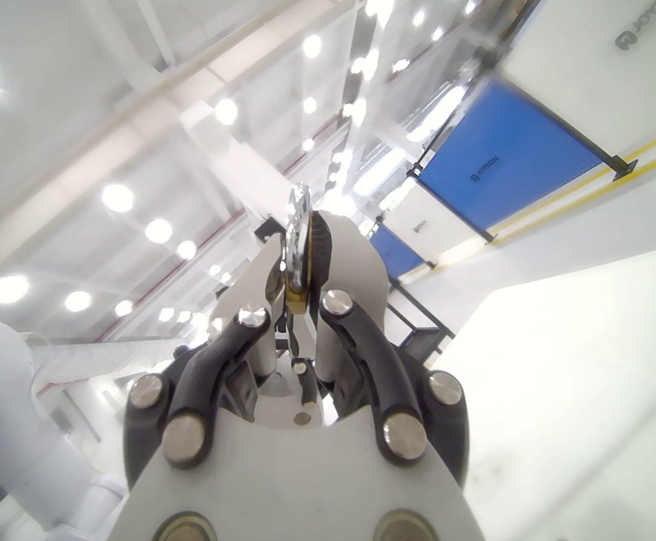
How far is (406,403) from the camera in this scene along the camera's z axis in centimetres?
7.1

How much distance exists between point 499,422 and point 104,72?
13.610 ft

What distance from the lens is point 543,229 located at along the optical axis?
7.388 feet

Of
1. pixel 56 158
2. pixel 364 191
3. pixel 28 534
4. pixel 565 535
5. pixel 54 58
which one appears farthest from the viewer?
pixel 364 191

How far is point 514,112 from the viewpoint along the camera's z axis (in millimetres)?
2010

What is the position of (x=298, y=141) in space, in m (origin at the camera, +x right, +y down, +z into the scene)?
(-0.622, -2.687, 5.798)

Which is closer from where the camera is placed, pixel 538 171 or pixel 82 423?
pixel 538 171

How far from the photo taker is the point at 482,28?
17.756ft

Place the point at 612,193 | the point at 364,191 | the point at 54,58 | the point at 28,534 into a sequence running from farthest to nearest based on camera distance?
the point at 364,191, the point at 28,534, the point at 54,58, the point at 612,193

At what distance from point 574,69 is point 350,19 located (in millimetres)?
4103

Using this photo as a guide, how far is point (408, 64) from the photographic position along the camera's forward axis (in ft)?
19.053

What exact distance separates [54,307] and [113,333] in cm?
160.4

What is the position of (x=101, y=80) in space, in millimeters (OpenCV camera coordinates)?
(-2456, -2044, 2676)

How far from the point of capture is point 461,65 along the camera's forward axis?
19.318 ft

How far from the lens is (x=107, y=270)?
450.4cm

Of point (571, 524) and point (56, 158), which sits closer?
point (571, 524)

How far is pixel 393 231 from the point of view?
13.900 ft

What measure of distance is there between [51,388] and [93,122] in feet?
14.963

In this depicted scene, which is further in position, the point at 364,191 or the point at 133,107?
the point at 364,191

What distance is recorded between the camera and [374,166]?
6.740m

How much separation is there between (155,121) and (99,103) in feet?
1.980

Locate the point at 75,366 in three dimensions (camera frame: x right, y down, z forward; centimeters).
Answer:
(-437.4, 168.8, 473.7)

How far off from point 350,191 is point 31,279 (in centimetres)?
604.8
